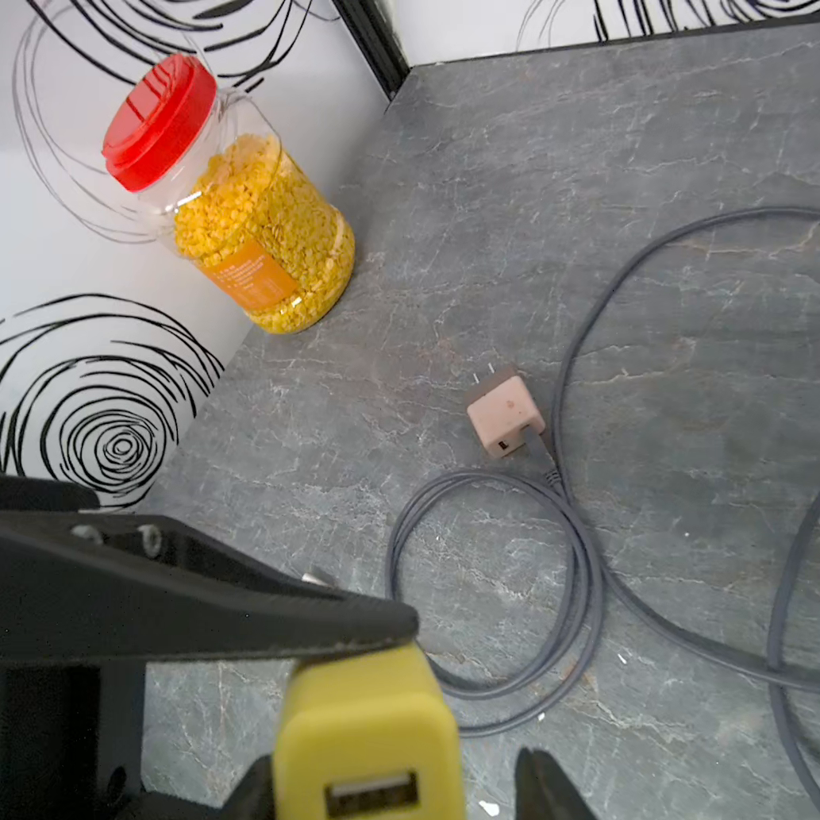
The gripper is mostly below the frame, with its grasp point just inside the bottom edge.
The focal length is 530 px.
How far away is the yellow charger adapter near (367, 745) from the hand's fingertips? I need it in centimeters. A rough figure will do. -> That's about 3 cm.
